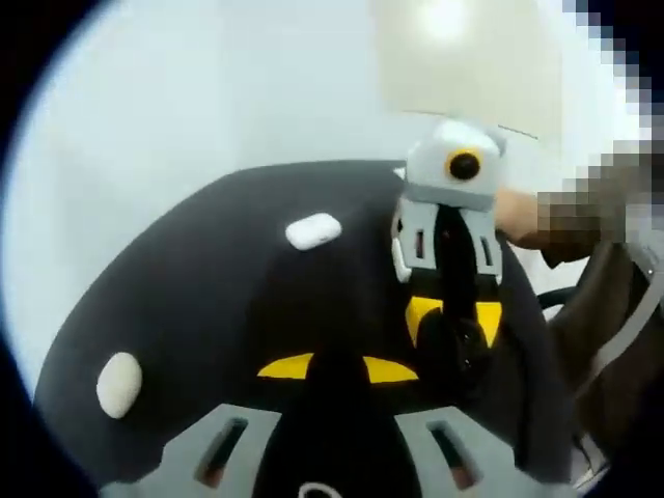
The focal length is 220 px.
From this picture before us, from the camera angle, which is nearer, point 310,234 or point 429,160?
point 429,160

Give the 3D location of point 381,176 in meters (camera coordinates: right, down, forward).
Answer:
(0.086, -0.161, 0.422)

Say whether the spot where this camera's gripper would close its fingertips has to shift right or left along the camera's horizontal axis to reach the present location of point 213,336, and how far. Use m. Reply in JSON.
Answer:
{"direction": "left", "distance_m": 0.100}

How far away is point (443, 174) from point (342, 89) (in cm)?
51.5

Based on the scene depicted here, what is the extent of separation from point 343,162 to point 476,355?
55.3cm

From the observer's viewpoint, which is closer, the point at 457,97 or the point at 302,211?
the point at 302,211

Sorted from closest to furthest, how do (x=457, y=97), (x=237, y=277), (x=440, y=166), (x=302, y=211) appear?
(x=440, y=166)
(x=237, y=277)
(x=302, y=211)
(x=457, y=97)

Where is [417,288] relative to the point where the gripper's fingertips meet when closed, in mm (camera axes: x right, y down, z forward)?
(53, -30, 9)

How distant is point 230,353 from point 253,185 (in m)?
0.420

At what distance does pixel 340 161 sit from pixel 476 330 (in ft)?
1.844

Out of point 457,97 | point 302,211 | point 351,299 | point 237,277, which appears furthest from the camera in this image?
point 457,97

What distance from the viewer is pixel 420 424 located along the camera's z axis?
47 millimetres

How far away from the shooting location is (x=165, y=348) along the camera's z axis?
136 millimetres

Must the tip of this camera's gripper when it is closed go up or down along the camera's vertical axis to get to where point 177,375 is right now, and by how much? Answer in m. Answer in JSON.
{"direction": "down", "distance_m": 0.042}

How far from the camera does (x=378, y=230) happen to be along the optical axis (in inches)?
10.03

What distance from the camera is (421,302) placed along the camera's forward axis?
12.6 centimetres

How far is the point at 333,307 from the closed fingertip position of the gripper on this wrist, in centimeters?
4.7

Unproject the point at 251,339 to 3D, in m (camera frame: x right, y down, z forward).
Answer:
(-0.066, 0.063, 0.148)

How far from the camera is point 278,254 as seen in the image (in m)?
0.232

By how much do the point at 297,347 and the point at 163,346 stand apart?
0.129 m

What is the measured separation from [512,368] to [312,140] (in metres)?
0.655

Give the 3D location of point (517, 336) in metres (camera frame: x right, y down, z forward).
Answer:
(0.141, 0.063, 0.122)

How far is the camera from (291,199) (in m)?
0.357

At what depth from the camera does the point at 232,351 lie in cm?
13.9

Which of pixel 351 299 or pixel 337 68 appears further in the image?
pixel 337 68

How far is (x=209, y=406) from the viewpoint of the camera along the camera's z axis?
0.335 feet

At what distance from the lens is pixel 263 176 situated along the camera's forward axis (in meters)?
0.514
